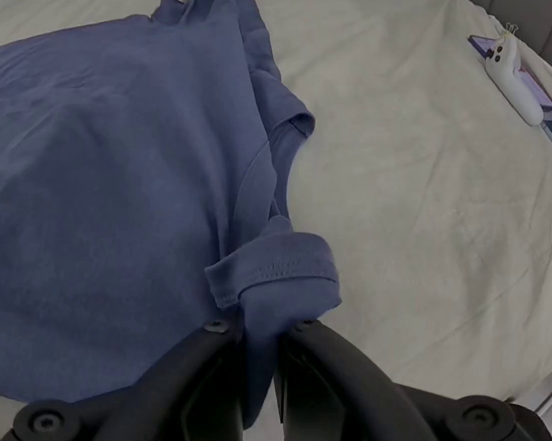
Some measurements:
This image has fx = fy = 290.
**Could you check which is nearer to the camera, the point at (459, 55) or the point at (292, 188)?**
The point at (292, 188)

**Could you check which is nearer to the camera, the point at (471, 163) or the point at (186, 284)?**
The point at (186, 284)

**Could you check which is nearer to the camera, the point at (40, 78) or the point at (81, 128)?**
The point at (81, 128)

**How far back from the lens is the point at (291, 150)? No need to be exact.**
About 19 cm

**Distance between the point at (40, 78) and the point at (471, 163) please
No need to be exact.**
About 43 cm

